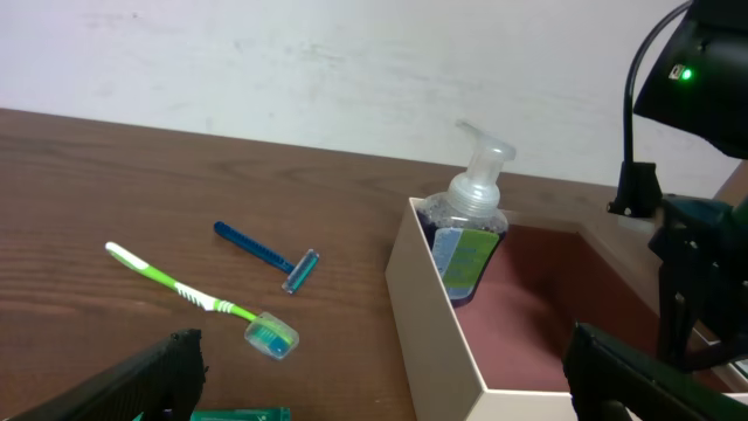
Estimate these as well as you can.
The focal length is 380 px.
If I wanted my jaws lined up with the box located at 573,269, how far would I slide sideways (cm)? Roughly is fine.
20 to the right

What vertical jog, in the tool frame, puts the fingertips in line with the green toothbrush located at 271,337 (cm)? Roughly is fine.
14 down

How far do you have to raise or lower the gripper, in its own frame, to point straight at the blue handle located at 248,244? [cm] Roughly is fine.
12 down

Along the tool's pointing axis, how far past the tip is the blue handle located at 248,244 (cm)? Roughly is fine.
25

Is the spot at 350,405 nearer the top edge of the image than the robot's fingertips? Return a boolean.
false

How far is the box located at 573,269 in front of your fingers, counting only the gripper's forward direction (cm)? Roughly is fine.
25

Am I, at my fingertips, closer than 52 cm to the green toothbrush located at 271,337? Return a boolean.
true

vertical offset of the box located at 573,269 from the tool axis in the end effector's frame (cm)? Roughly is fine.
15 down

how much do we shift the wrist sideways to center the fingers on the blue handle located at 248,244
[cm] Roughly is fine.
13 to the left

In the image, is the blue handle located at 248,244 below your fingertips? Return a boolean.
false

